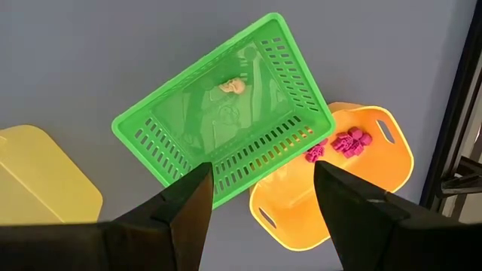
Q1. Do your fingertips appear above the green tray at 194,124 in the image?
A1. No.

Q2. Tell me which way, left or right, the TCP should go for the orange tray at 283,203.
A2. I'm going with right.

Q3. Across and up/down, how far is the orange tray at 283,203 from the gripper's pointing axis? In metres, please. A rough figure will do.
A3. You'd move 0.04 m right and 0.13 m down.

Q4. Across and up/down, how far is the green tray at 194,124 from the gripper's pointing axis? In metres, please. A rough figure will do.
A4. You'd move 0.06 m left and 0.02 m down.

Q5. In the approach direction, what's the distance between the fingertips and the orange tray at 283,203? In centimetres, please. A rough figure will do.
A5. Still 15 cm.

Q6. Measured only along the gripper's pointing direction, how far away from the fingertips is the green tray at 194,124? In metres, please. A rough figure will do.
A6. 0.14 m forward.

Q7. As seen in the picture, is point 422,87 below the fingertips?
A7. No.

